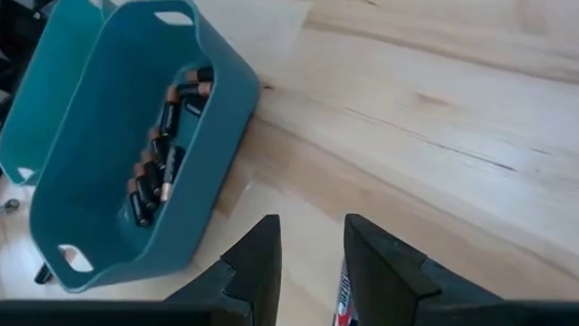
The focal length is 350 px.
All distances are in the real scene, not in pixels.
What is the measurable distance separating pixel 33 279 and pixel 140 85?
12.05 inches

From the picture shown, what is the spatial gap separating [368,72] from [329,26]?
0.05 meters

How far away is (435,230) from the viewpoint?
0.575 feet

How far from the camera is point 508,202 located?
0.16 m

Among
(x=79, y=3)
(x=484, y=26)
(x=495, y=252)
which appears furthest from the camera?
(x=79, y=3)

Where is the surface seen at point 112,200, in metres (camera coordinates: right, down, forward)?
(-0.168, 0.036, 0.323)

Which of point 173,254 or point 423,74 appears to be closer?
point 423,74

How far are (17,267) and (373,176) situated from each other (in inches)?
20.30

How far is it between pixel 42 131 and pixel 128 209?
0.622 feet

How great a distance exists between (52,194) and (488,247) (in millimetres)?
320

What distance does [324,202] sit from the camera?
0.22 m

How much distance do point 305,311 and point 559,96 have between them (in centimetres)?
16.7

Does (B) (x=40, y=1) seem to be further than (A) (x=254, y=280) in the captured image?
Yes

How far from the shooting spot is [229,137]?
251mm

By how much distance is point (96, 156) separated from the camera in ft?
1.00

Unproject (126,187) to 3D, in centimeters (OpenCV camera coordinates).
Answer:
(-15.5, 2.4, 32.7)

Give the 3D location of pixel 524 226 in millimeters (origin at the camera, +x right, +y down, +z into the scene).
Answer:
(102, 28, 155)

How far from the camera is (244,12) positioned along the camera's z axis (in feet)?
1.04

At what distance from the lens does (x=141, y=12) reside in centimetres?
27.5

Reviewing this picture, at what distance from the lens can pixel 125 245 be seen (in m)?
0.30

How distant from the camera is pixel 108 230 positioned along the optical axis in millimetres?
311

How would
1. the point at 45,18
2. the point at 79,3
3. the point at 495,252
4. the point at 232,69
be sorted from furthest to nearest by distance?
1. the point at 45,18
2. the point at 79,3
3. the point at 232,69
4. the point at 495,252

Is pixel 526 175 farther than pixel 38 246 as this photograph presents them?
No
